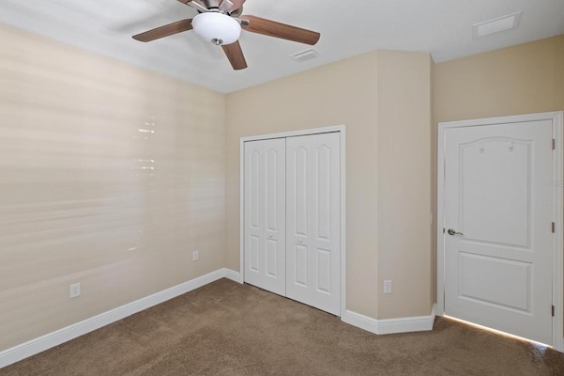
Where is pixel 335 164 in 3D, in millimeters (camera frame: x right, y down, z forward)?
(570, -247, 2878)

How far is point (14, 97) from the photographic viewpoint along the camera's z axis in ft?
7.15

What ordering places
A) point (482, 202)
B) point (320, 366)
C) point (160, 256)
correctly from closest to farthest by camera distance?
point (320, 366) → point (482, 202) → point (160, 256)

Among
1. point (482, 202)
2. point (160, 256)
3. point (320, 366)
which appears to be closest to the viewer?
point (320, 366)

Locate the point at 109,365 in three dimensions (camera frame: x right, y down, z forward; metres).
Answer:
(-1.37, 1.40, 2.17)

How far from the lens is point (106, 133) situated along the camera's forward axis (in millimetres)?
2721

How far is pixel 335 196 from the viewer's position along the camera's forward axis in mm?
2896

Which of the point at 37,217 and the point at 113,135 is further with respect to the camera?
the point at 113,135

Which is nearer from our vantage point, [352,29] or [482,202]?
[352,29]

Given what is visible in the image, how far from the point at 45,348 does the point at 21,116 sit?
1.98 metres

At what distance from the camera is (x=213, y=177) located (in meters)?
3.81

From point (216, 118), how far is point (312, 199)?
1.85 meters

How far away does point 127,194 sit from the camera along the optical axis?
2.89m

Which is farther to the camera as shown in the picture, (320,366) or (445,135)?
(445,135)

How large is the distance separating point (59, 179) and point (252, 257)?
2272 millimetres

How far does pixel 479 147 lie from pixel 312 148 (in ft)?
5.38

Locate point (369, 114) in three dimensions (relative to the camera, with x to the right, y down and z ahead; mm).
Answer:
(854, -723, 2636)

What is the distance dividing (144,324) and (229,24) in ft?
9.27

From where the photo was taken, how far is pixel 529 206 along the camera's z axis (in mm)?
2430

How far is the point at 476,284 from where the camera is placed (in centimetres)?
269

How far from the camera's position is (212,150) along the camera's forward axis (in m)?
3.79

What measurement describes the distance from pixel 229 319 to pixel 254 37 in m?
2.75

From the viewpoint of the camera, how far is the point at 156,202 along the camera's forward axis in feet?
10.4
